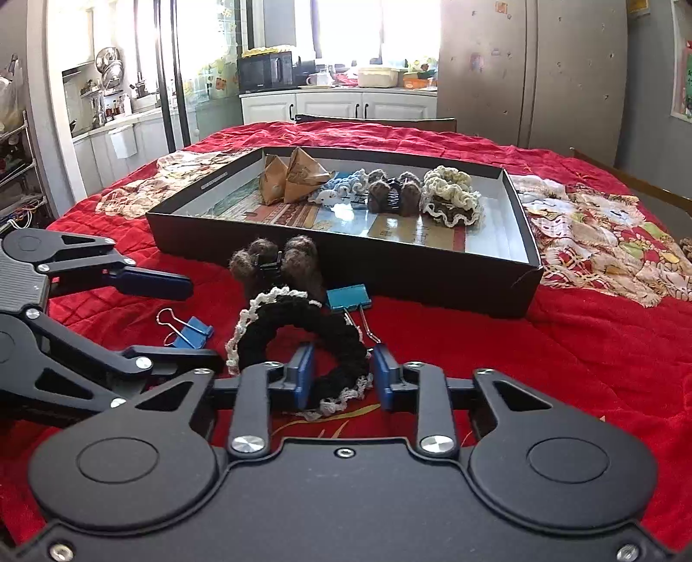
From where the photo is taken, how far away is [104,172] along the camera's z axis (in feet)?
8.959

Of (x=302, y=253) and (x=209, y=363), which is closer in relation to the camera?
(x=209, y=363)

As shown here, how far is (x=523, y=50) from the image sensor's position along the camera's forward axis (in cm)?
97.1

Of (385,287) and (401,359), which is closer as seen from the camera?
(401,359)

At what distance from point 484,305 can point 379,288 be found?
6.9 cm

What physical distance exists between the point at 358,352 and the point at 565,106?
59.61 inches

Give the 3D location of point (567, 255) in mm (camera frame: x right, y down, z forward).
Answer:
(203, -16, 243)

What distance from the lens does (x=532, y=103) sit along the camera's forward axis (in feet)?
3.576

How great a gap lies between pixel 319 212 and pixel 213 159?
33.6 centimetres

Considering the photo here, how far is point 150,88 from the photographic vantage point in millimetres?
2646

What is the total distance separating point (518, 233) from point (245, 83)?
7.571 ft

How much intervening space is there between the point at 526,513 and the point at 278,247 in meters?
0.201

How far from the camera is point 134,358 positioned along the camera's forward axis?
122 millimetres

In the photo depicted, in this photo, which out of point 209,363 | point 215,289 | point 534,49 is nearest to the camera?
point 209,363

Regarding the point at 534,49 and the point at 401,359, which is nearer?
the point at 401,359

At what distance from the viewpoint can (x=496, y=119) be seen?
3.948 ft

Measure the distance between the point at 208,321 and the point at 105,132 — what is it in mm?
3543

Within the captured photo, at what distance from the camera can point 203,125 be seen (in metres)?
1.888

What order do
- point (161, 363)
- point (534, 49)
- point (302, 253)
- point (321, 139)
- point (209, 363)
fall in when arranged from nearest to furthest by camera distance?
1. point (161, 363)
2. point (209, 363)
3. point (302, 253)
4. point (321, 139)
5. point (534, 49)

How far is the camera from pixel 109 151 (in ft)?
8.218

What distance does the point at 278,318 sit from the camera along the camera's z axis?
0.470ft

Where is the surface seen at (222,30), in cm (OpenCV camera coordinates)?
(-87.9, -176.0, 172.0)

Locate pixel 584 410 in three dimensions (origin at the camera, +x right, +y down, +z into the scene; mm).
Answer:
(130, 74, 126)
